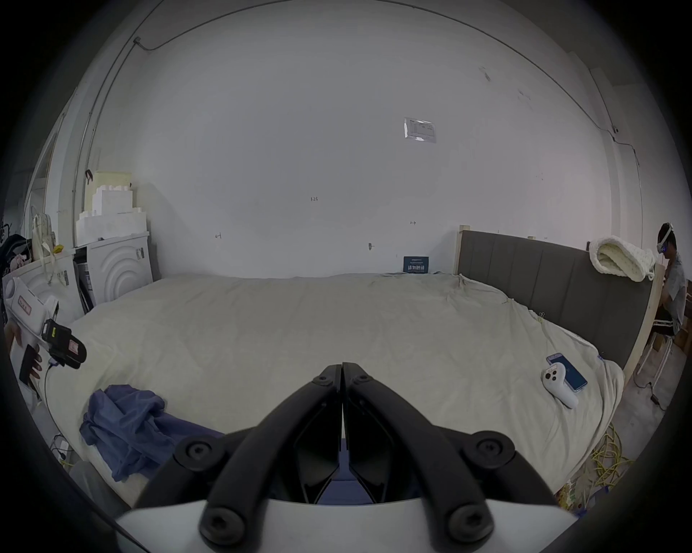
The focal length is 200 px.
The range offset of the point at (418, 102) beyond the point at (203, 359) is 58.7 centimeters.
Depth comparison of the point at (473, 381) and the point at (183, 243): the farther is the point at (183, 243).
The distance between the lens and the point at (253, 215) is 113.9 centimeters.
